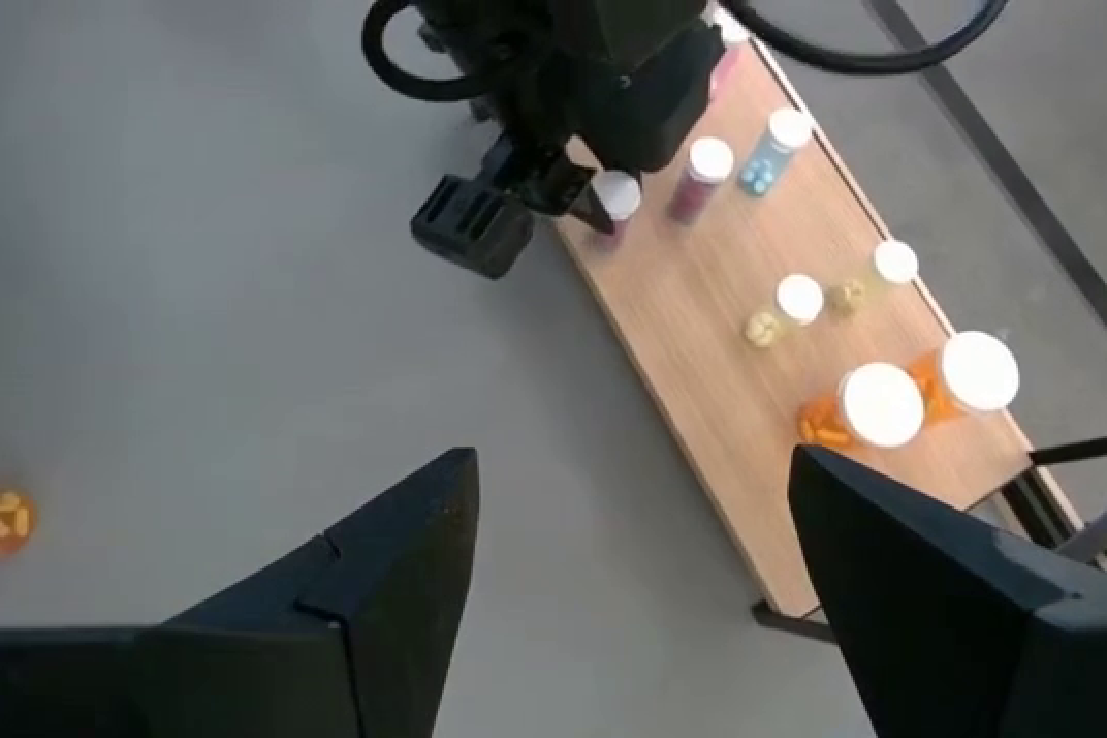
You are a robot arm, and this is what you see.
**Is the breadth of the white cap at pixel (977, 364) smaller than 0.09m? Format: JSON**
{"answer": true}

**How far is the bottle at pixel (868, 414) located from the white cap at pixel (977, 364) in m? Format: JSON**
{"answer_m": 0.074}

**Does the bottle at pixel (868, 414) stretch wider than 0.07m? Format: JSON**
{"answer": false}

